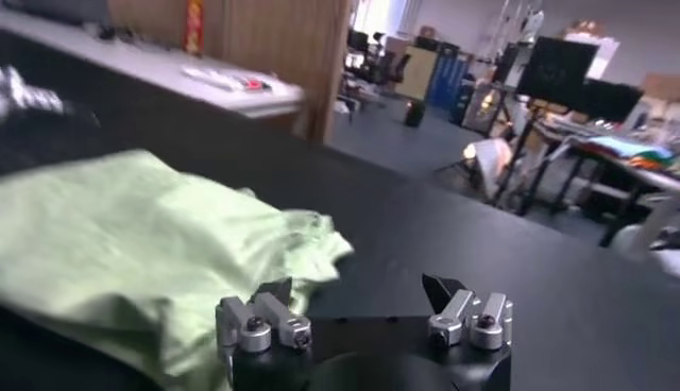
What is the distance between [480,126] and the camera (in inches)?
239.04

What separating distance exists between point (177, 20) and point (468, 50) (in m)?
6.241

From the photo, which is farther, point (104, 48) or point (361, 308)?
point (104, 48)

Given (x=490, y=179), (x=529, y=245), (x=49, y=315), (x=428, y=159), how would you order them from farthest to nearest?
(x=428, y=159)
(x=490, y=179)
(x=529, y=245)
(x=49, y=315)

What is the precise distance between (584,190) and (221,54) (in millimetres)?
3534

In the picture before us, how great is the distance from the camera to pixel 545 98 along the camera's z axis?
6.379ft

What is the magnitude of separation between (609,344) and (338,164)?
446mm

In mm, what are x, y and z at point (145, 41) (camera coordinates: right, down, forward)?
(-799, -643, 1404)

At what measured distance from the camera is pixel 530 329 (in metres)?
0.341

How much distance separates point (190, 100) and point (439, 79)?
7156 millimetres

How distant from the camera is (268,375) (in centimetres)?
13.6

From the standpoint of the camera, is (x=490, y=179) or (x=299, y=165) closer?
(x=299, y=165)

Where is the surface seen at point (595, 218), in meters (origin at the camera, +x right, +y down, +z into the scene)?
(2.377, 0.165, 3.247)

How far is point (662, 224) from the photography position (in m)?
1.353

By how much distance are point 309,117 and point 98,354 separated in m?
1.187

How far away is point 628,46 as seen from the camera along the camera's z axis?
18.440ft

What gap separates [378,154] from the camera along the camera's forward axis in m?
3.588

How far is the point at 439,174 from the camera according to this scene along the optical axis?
11.258 feet

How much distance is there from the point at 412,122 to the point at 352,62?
196.8 centimetres

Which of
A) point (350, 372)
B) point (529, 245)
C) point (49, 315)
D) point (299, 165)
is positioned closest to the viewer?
point (350, 372)

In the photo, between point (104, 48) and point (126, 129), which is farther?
point (104, 48)

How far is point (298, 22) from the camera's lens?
1.473m

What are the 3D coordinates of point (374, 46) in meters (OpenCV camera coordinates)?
(0.597, -2.848, 6.430)
